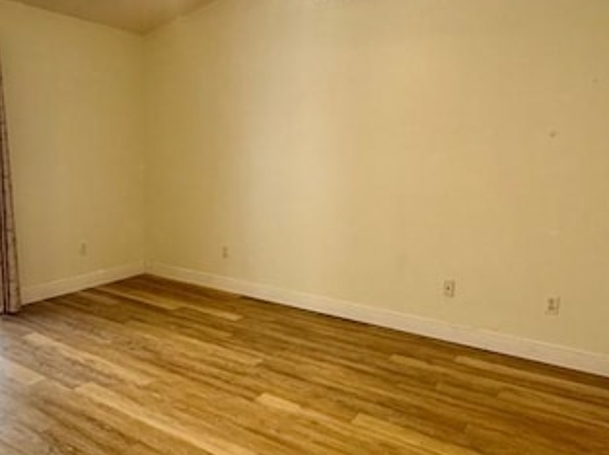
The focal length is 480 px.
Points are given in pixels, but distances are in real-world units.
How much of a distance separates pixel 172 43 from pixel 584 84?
350 cm

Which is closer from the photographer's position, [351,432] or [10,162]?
[351,432]

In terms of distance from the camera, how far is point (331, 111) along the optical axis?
389cm

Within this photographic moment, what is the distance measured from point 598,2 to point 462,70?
775mm

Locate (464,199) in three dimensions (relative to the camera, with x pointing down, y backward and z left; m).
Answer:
(-0.19, -3.47, -1.05)

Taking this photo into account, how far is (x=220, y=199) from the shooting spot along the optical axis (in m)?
4.60

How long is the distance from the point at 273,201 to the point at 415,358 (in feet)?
5.91

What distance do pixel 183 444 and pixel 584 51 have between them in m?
3.10

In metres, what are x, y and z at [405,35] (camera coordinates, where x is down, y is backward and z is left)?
(-1.35, -3.53, -0.68)

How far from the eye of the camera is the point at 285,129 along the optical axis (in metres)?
4.14

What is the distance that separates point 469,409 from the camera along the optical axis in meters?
2.69

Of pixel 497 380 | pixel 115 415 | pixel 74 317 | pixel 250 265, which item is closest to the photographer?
pixel 115 415

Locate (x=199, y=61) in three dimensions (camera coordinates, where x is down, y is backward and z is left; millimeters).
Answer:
(-1584, -4512, 1037)

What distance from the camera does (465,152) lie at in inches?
135

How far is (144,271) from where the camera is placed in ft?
17.2

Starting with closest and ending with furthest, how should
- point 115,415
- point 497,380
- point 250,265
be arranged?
point 115,415, point 497,380, point 250,265

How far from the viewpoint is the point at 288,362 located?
3133 mm

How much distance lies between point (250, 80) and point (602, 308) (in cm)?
309

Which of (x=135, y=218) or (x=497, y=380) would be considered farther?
(x=135, y=218)

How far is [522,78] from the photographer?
3213 mm

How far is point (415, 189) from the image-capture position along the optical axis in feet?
11.9

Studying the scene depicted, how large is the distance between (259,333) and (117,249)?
2139mm

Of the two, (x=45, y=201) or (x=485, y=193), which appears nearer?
(x=485, y=193)
